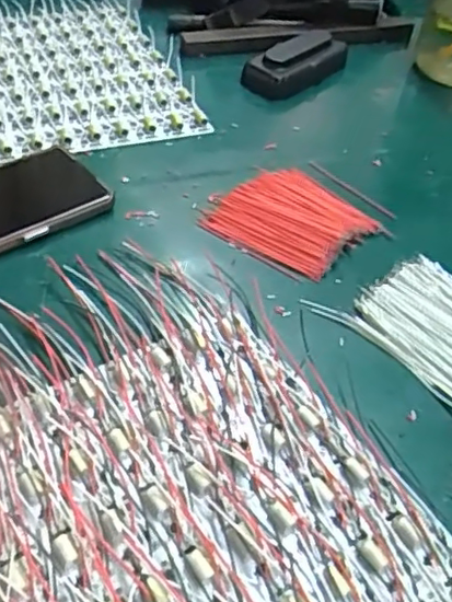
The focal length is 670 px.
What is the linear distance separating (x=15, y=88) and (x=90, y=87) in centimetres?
6.1

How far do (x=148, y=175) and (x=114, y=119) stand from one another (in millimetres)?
73

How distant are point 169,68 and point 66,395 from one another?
1.150ft

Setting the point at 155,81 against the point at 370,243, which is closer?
the point at 370,243

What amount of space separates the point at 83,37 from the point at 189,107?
0.16 metres

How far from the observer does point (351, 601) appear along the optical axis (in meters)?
0.29

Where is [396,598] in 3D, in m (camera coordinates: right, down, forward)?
(0.071, 0.125, 0.290)

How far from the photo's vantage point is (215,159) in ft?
1.67

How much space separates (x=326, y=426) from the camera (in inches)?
13.49

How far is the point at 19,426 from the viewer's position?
0.32m

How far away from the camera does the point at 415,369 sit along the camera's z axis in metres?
0.38

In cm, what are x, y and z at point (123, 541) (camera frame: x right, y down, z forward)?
(-4.5, 10.4, 29.0)

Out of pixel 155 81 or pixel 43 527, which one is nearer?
pixel 43 527

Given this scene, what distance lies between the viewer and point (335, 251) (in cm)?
43.3

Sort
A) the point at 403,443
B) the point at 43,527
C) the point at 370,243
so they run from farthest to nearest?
the point at 370,243
the point at 403,443
the point at 43,527

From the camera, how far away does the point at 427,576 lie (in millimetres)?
298

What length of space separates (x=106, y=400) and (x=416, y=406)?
16.3 centimetres

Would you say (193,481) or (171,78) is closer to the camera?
(193,481)

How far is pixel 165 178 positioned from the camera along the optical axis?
0.49 metres

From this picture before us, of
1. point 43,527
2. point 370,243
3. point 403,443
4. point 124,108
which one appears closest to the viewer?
point 43,527

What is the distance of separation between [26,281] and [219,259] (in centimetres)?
12.1

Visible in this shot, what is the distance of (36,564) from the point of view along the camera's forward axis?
0.917ft

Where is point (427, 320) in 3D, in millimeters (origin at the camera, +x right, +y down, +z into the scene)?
(115, 11, 397)
